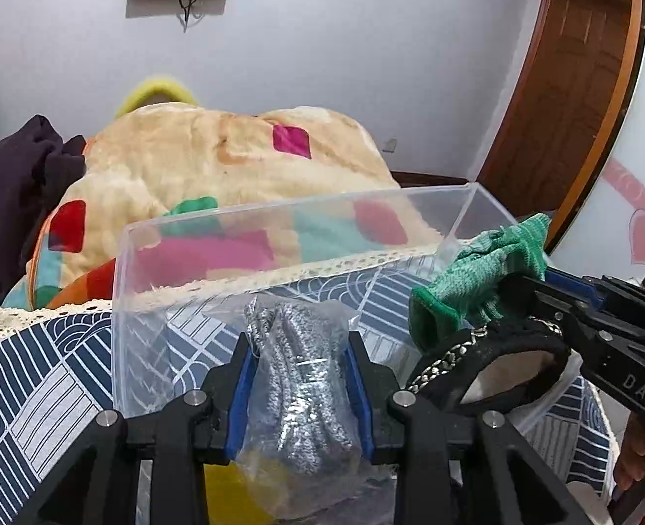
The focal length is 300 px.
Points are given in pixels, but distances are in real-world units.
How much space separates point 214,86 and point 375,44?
31.32 inches

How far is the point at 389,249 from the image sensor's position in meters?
0.239

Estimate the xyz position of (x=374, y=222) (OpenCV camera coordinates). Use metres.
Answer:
(0.036, -0.027, 0.205)

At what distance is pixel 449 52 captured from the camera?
4.310 feet

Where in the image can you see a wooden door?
(563,95)

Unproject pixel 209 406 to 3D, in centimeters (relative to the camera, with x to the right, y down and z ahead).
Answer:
(-3.0, 3.9, 7.1)

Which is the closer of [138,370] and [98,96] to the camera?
[138,370]

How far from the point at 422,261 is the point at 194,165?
0.419 m

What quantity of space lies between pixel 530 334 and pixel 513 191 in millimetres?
2138

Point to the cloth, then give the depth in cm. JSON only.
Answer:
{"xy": [484, 272], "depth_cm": 12.7}

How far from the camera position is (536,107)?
1.420m

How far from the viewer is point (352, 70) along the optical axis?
4.123 feet

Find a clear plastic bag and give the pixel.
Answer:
[303,390]

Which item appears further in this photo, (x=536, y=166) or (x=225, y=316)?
(x=536, y=166)

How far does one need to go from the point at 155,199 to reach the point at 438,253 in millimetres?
426

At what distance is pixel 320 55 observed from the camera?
45.42 inches

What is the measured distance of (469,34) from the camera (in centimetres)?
124.0

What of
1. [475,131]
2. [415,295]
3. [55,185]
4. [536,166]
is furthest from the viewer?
[475,131]

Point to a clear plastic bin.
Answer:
(303, 213)

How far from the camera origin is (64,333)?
0.153m

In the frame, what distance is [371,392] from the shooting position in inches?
3.23
